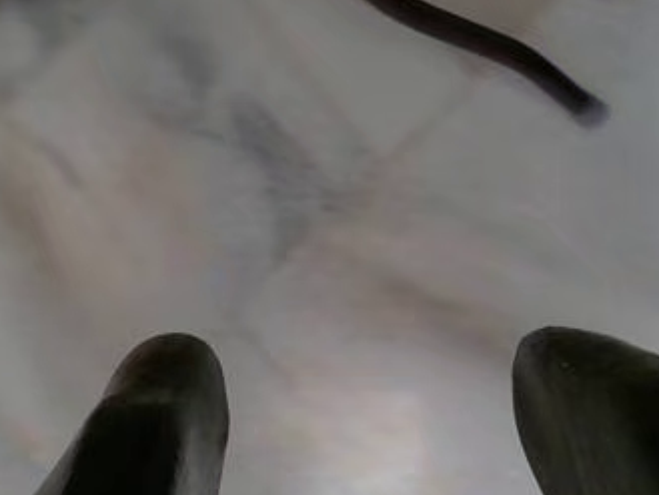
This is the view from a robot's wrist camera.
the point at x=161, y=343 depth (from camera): 9.3 cm
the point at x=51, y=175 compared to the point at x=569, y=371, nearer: The point at x=569, y=371
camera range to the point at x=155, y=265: 68.4 cm
